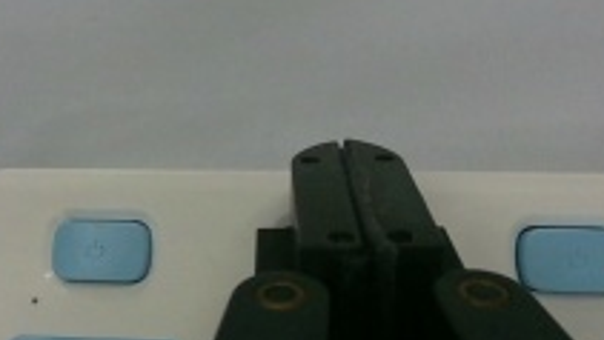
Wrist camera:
Give me the direct distance from pixel 93,135 to pixel 551,167. Answer in centimeters.
Answer:
Approx. 10.8 centimeters
In this photo, does pixel 579,190 lie less than 30 centimeters from the point the shot was taken from?
Answer:
Yes
How much distance separates the camera from pixel 93,135 (centimeters)?
Answer:
Approx. 15.0 centimeters
Pick the farther one: pixel 551,167 or pixel 267,212.
Answer:
Pixel 551,167
20 centimeters — is pixel 47,324 closer than that to the camera?
Answer:
Yes
